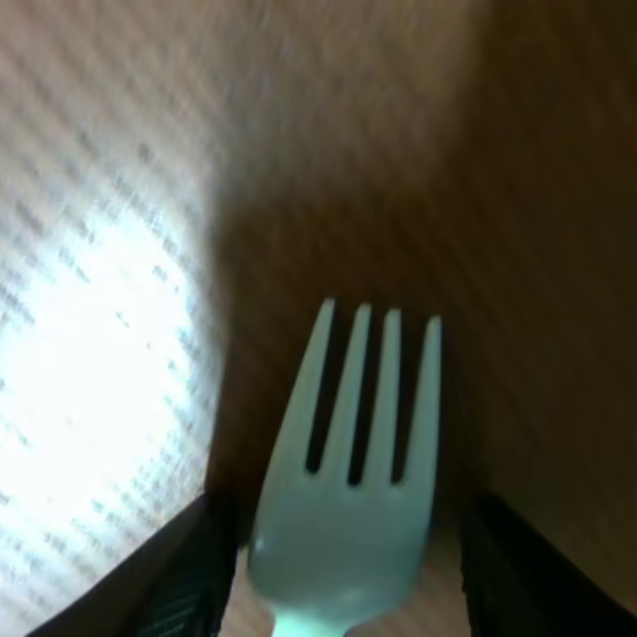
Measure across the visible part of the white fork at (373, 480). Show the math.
Real span ~ 2.4 cm
Opposite edges: (270, 461), (432, 491)
Apparent span = sqrt((432 - 270)**2 + (491 - 461)**2) = 165 px
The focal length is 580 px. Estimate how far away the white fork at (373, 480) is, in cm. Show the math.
Distance = focal length * real span / apparent span = 580 * 2.4 / 165 = 8.4 cm
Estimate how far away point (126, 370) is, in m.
0.085
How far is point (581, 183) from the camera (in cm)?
7.8
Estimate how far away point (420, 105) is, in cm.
7.3
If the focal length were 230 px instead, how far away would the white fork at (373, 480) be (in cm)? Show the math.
Distance = focal length * real span / apparent span = 230 * 2.4 / 165 = 3.3 cm
